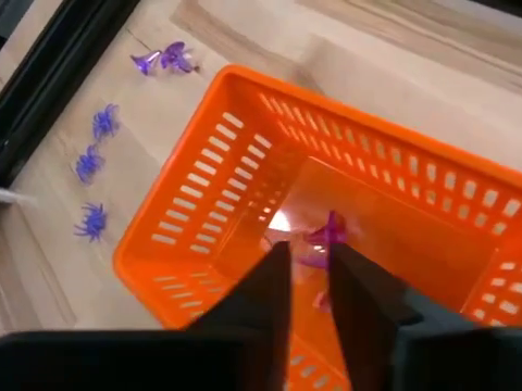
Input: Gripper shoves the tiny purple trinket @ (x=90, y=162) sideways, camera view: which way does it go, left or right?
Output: left
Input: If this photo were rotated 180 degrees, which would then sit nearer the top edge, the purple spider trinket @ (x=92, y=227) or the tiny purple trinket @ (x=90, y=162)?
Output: the purple spider trinket
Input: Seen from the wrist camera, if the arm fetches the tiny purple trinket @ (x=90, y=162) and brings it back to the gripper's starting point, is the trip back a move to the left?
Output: no
